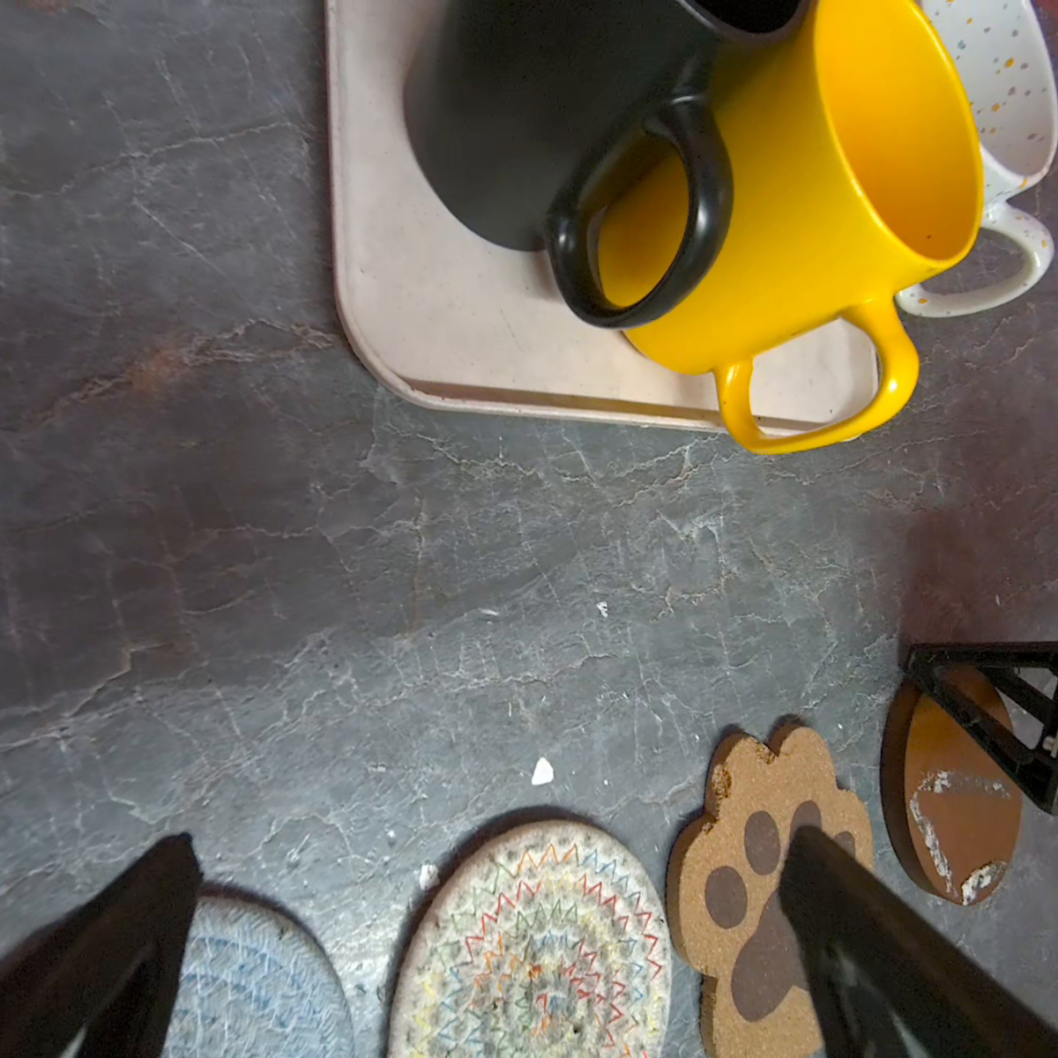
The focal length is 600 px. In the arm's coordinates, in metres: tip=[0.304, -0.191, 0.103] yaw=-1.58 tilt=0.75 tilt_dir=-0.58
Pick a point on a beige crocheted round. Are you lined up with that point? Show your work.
Beige crocheted round: pixel (528, 943)
Where the gripper would land if lowered vertically: (340, 752)
Gap right in the image: about 0.061 m
Gap up in the image: about -0.059 m
Image right, in the arm's axes = (cos(yaw), sin(yaw)) = (cos(-1.58), sin(-1.58)) = (-0.009, -1.000)
Image up, in the arm's axes = (-sin(yaw), cos(yaw)) = (1.000, -0.009)
Move = gap right * image right + gap up * image up = 0.061 * (-0.009, -1.000) + (-0.059) * (1.000, -0.009) = (-0.060, -0.060) m
New position = tip + move = (0.304, -0.191) + (-0.060, -0.060) = (0.244, -0.251) m
Distance to move = sqrt((-0.060)^2 + (-0.060)^2) = 0.085 m
Lined up (within 0.02 m)? 0.085 >= 0.02, so no
